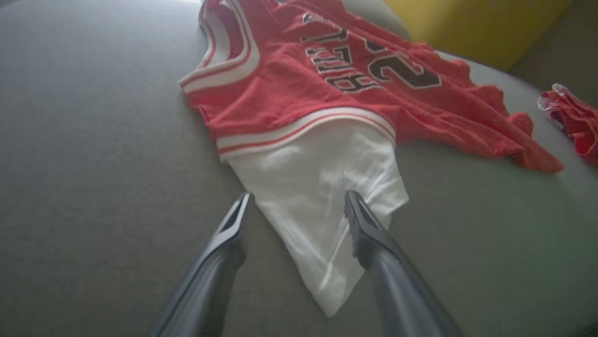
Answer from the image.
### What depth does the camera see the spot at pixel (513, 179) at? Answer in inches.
Approximately 9.9 inches

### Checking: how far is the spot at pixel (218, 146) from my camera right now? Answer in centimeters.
Approximately 16.5 centimeters

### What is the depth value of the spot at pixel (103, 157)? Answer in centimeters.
Approximately 14.6 centimeters

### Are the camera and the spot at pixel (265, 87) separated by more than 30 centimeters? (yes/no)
No

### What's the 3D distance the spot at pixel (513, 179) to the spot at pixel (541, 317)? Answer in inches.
Approximately 5.5 inches

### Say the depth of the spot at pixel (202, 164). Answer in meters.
Approximately 0.162 meters

